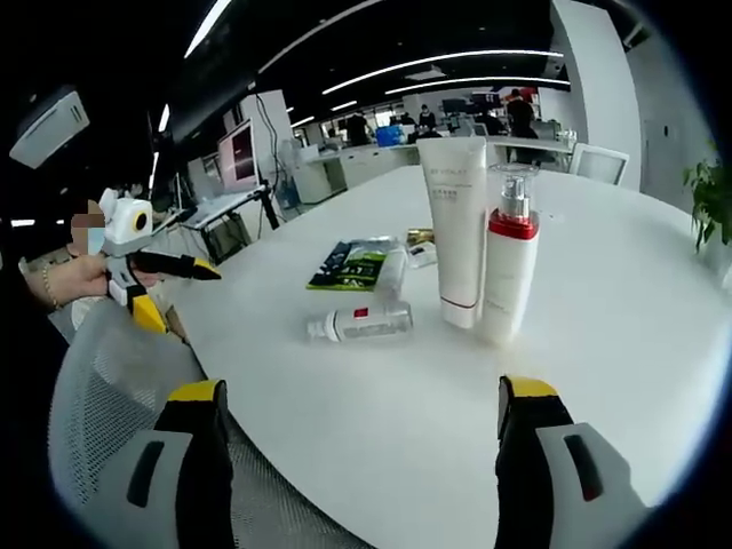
direct distance the upright white tube located at column 451, row 235–the red-collared pump bottle located at column 507, row 269: 2 inches
dist point column 297, row 244 to point column 168, row 353: 15 inches
less depth (the red-collared pump bottle located at column 507, row 269 vs point column 178, row 239): the red-collared pump bottle located at column 507, row 269
point column 273, row 160 to point column 495, row 299 straight line: 181 inches
further back: the upright white tube located at column 451, row 235 or point column 273, row 160: point column 273, row 160
point column 407, row 109 / point column 178, row 239 distance: 205 inches
